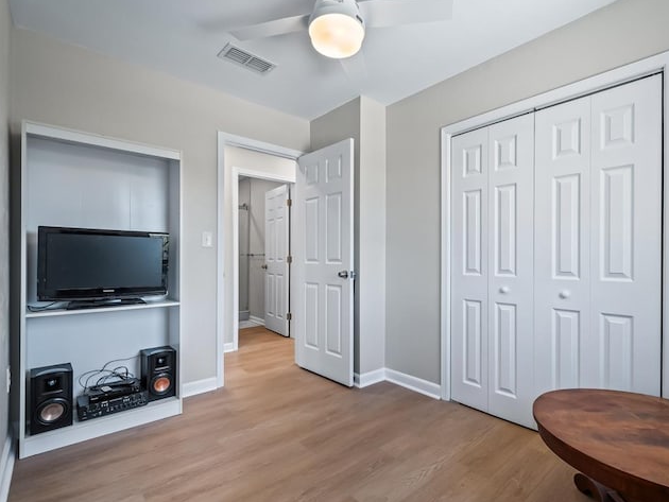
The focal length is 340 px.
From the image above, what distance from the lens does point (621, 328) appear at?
73.4 inches

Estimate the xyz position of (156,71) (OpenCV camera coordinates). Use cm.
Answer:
(-136, -137, 260)

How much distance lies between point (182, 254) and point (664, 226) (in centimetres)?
285

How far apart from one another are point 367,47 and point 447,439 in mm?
2584

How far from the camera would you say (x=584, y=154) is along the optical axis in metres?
1.98

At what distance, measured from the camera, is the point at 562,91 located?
206cm

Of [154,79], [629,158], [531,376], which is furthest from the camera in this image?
[154,79]

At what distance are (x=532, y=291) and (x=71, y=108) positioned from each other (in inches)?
129

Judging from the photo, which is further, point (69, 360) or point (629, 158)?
point (69, 360)

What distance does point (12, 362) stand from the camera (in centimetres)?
203

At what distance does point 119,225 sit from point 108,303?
1.90 ft

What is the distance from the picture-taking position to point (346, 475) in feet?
5.75

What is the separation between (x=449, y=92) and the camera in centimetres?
267

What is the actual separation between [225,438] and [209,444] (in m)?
0.10

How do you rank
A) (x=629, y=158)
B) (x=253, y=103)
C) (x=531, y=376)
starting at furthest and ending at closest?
(x=253, y=103) > (x=531, y=376) > (x=629, y=158)

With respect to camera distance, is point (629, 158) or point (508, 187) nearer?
point (629, 158)

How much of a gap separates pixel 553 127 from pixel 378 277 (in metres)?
1.73

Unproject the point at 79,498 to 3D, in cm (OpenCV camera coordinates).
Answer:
(-118, 114, 157)

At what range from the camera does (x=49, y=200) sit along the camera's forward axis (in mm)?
2212

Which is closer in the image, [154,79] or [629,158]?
[629,158]

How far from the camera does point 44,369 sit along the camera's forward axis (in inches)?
80.1

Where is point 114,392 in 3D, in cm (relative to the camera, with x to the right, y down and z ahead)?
(-143, 92, 220)

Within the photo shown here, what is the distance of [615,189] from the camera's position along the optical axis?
6.18 feet
